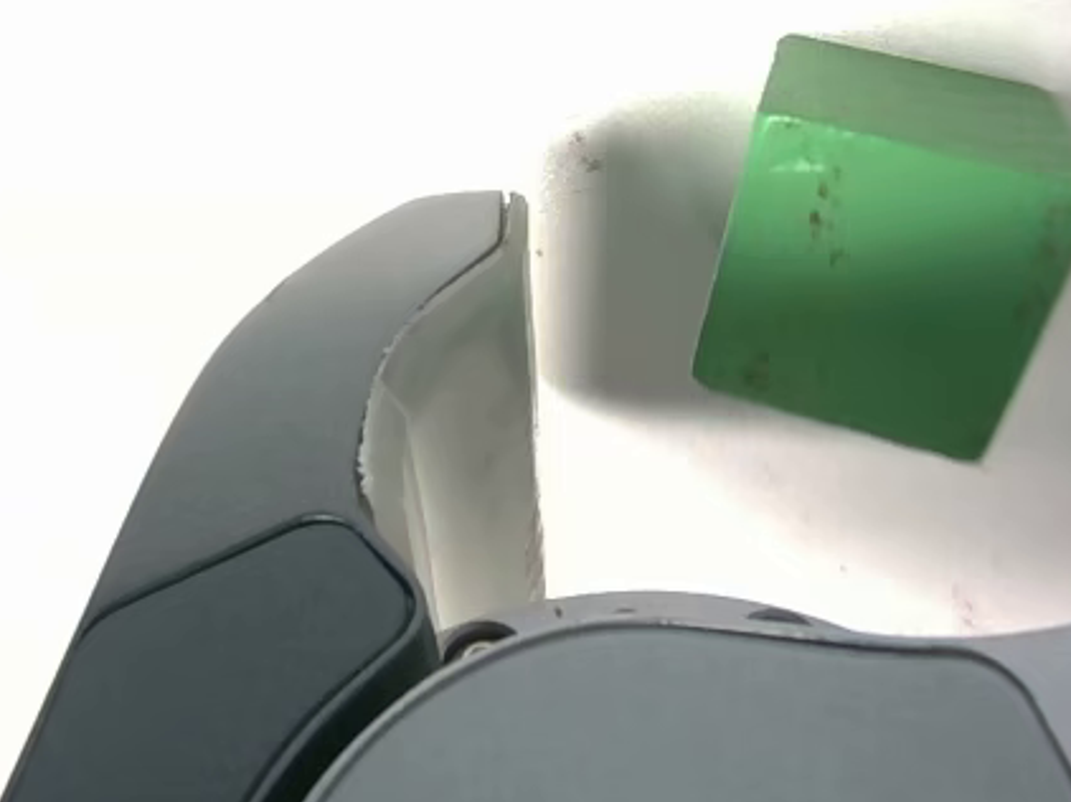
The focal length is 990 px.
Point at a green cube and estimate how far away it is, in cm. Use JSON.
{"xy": [917, 199], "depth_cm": 11.8}
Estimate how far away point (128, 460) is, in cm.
23.8
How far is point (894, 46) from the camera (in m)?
0.147
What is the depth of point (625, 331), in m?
0.182
